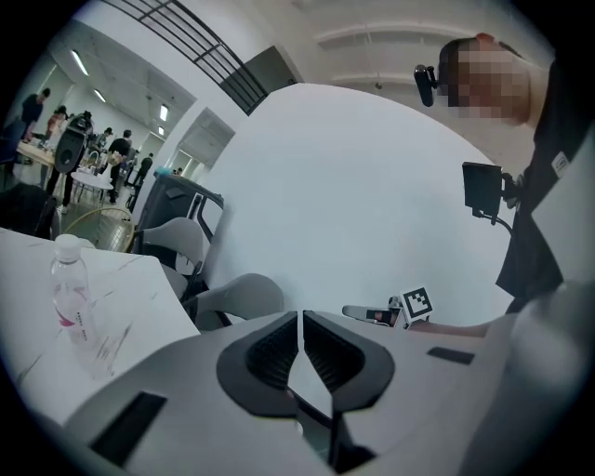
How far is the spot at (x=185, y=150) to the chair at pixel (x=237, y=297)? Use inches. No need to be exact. 240 inches
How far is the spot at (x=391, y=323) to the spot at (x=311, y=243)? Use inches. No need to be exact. 29 inches
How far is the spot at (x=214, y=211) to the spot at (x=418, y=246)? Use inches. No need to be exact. 63 inches
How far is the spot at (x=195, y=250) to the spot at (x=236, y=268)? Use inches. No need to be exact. 16 inches
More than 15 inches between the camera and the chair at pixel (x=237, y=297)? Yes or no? yes
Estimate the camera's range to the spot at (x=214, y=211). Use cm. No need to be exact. 120 centimetres
